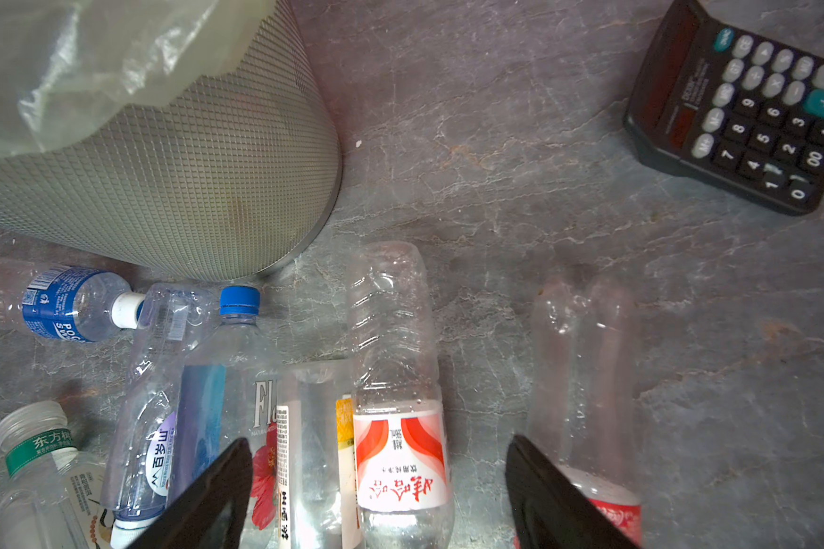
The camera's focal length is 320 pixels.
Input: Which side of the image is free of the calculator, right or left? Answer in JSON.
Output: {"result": "left"}
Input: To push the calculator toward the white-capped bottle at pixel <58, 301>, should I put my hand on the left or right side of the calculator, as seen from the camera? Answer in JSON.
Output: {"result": "right"}
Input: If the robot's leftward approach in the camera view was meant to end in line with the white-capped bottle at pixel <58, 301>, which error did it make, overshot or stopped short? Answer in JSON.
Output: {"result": "stopped short"}
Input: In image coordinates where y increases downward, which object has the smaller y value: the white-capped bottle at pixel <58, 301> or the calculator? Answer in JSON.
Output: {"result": "the calculator"}
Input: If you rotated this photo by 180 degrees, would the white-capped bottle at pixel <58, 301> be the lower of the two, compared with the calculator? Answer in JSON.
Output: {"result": "no"}
